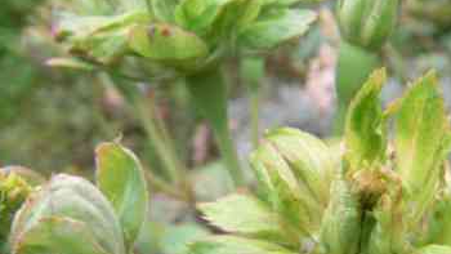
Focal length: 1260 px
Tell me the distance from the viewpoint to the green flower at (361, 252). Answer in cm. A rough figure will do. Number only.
15
